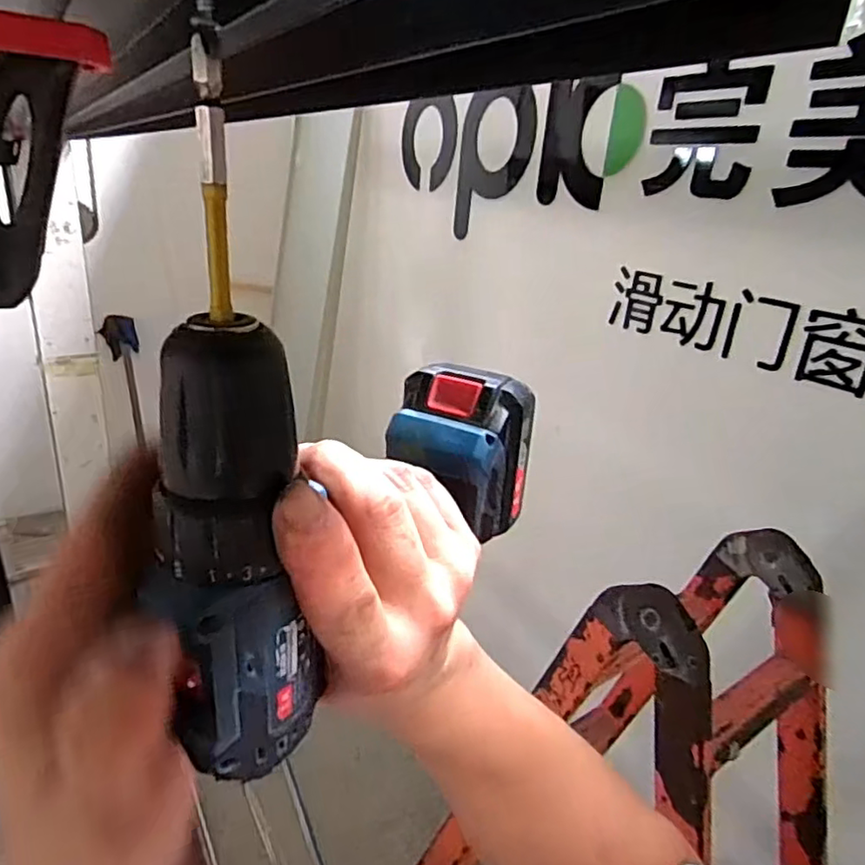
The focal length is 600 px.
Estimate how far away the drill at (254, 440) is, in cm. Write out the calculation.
Endpoints: (203, 103), (258, 777)
Physical size ~ 27.6 cm
Size in pixels = sqrt((258 - 203)**2 + (777 - 103)**2) = 676 px
Distance from the camera = focal length * physical size / size in pixels = 600 * 27.6 / 676 = 24.5 cm
